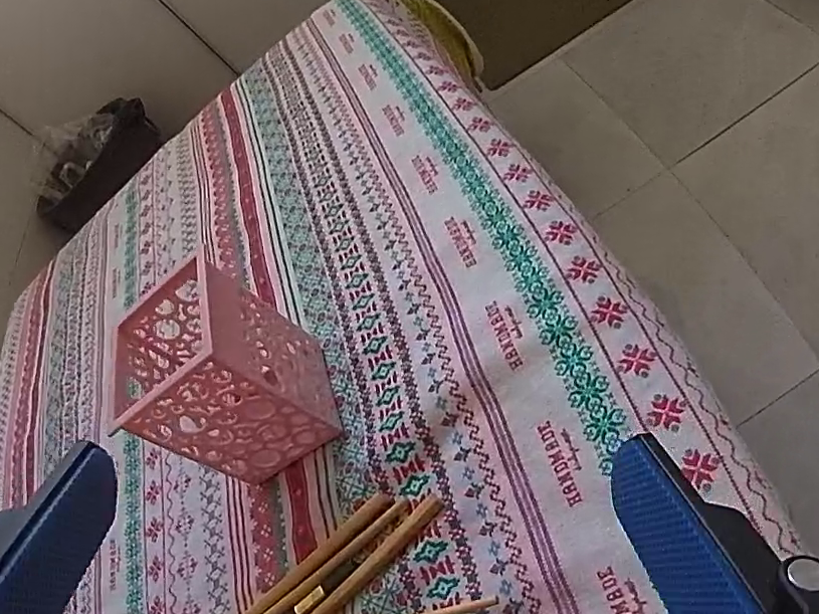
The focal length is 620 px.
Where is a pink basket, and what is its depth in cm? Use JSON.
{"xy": [216, 380], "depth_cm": 26.8}
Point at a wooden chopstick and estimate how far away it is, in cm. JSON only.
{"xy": [451, 611], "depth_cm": 22.1}
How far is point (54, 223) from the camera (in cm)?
102.6
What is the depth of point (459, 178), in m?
0.368
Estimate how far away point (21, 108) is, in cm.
107.3
